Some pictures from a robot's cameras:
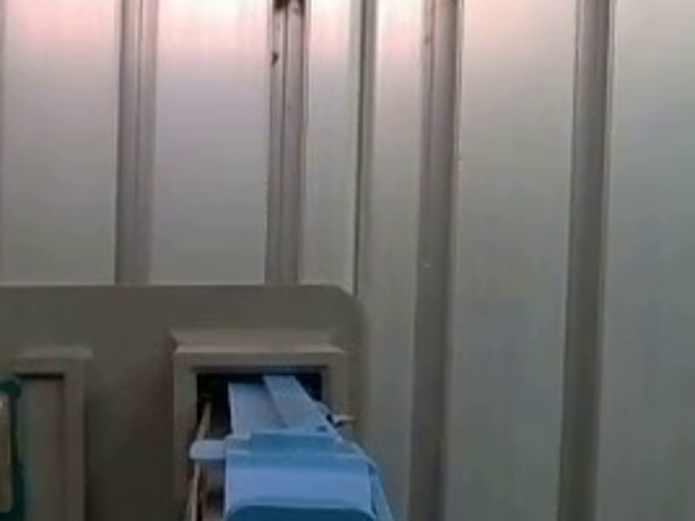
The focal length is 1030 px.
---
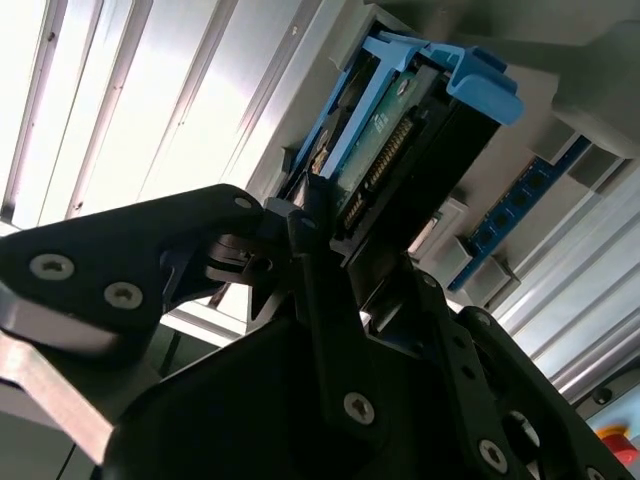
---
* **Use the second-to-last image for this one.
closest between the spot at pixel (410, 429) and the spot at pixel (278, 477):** The spot at pixel (278, 477).
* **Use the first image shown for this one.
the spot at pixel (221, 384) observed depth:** 23.2 centimetres.
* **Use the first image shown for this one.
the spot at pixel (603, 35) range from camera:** 28.8 centimetres.
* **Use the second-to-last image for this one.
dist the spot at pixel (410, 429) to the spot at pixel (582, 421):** 4.7 centimetres.
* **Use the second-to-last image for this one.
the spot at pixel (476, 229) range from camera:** 28.1 centimetres.
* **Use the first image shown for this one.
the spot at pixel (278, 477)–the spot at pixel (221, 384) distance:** 11.4 centimetres.
